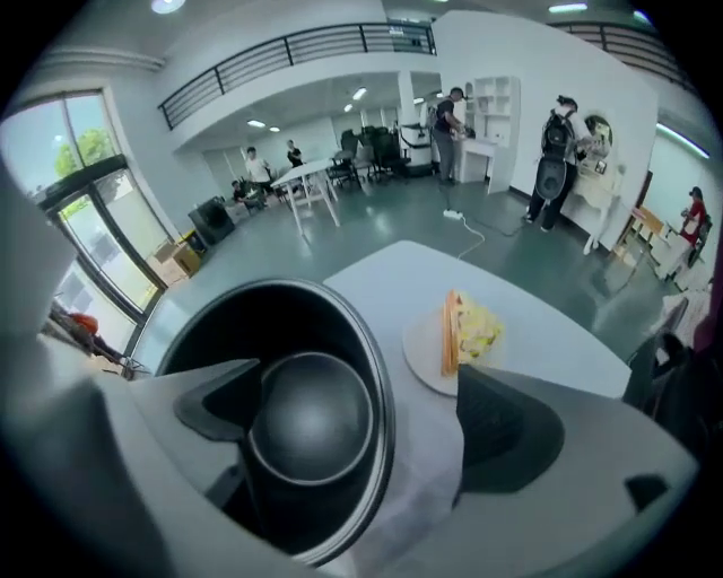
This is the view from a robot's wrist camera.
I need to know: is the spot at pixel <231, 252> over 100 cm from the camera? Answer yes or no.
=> Yes.
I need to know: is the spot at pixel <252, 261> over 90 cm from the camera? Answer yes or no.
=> Yes.
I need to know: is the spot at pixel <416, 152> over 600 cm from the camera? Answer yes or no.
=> No.
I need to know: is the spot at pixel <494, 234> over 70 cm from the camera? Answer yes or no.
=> Yes.
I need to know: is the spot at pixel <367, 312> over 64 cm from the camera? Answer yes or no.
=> No.
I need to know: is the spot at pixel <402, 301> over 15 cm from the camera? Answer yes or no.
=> Yes.
